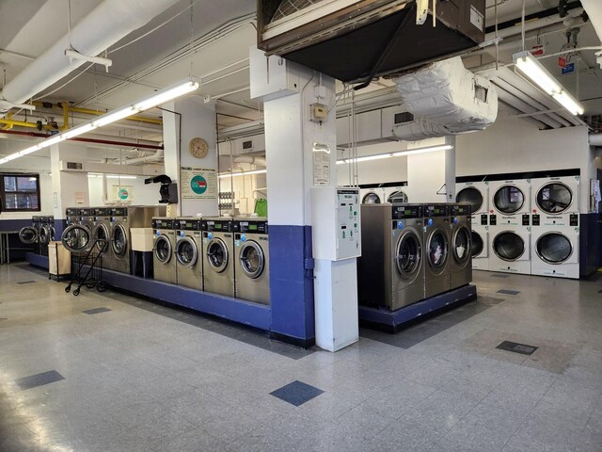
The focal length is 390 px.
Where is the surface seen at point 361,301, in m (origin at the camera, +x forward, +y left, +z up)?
(5.12, -0.79, -0.98)

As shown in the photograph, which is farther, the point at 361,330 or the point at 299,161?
the point at 361,330

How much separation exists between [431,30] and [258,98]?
6.35ft

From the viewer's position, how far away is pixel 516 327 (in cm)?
479

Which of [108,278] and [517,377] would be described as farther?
[108,278]

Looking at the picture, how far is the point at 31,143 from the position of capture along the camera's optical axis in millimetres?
11812

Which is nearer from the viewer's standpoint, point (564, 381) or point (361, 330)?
point (564, 381)

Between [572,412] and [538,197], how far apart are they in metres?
6.51

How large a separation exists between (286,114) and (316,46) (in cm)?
89

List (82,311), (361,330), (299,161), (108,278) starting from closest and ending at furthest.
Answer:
(299,161), (361,330), (82,311), (108,278)

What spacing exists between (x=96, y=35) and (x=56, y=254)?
6419 mm

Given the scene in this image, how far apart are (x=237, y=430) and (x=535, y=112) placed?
688 cm

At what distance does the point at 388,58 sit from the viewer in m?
3.64

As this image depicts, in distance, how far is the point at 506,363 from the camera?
367cm

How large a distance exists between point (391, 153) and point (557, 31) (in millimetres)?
3452

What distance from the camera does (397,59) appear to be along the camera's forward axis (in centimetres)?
366

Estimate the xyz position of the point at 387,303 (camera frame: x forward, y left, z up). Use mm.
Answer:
(4793, -1045, -942)

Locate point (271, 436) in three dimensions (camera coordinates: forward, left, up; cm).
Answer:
(255, 19, -136)

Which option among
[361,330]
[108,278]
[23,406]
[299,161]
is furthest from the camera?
[108,278]

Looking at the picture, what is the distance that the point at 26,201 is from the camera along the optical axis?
13.2 m

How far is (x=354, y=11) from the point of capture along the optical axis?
8.83ft

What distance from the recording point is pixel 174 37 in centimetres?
525

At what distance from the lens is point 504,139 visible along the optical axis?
873cm
